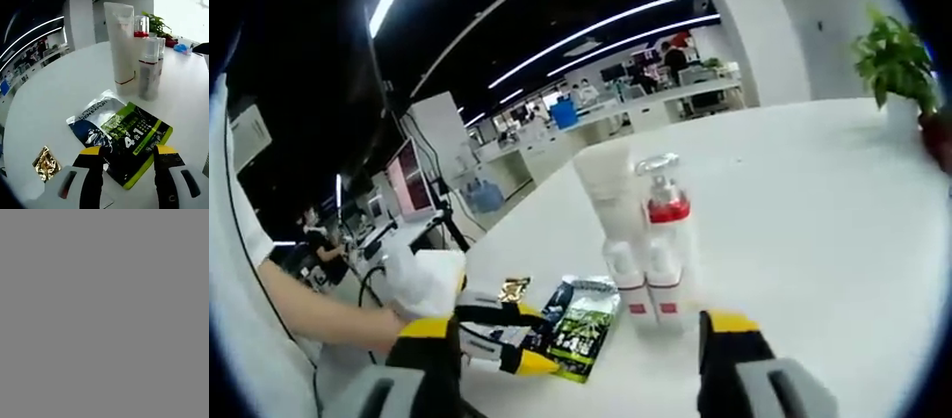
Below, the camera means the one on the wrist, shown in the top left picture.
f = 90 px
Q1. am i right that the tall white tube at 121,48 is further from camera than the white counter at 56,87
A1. no

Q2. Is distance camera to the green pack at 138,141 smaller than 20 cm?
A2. yes

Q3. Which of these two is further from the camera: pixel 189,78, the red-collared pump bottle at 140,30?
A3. pixel 189,78

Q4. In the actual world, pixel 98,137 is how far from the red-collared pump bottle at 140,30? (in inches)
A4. ~8.0 in

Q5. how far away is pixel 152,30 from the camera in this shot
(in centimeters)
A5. ~55.3 cm

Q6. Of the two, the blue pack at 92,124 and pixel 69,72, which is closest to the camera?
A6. the blue pack at 92,124

